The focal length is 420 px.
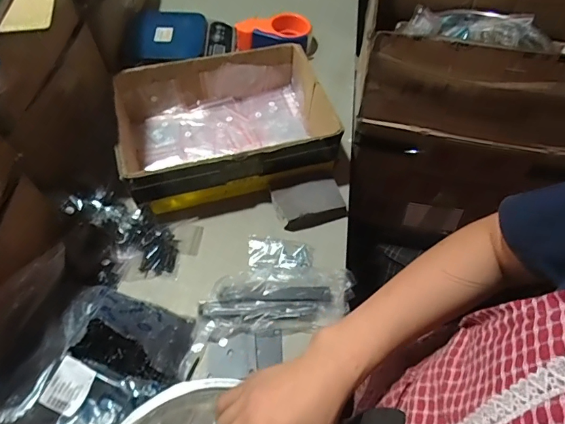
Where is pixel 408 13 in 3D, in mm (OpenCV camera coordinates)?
(305, -479, 1007)

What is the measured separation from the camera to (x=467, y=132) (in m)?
0.618

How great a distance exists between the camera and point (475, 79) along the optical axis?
1.860 feet

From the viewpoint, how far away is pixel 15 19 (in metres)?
0.434

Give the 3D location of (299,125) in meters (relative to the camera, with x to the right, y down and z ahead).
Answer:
(0.029, -0.146, 0.701)

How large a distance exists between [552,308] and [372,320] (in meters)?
0.179

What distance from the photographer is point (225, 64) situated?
666mm

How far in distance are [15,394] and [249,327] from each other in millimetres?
249

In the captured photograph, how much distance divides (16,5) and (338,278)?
19.24 inches

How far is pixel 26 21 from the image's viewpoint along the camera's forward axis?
0.431m

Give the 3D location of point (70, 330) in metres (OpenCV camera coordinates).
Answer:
(-0.237, 0.133, 0.467)

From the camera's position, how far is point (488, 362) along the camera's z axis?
270mm

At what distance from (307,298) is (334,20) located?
2.526 feet

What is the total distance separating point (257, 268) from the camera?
1.831 ft

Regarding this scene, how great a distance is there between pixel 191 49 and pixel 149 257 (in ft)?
1.399

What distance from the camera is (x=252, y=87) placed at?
0.722m

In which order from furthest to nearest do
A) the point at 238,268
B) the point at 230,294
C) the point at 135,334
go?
the point at 238,268
the point at 230,294
the point at 135,334

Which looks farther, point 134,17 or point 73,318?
point 134,17

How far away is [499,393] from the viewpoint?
0.245m

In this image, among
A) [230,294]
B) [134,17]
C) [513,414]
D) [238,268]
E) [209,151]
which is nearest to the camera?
[513,414]

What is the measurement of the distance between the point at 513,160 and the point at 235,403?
53.7 cm

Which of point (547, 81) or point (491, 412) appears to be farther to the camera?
point (547, 81)
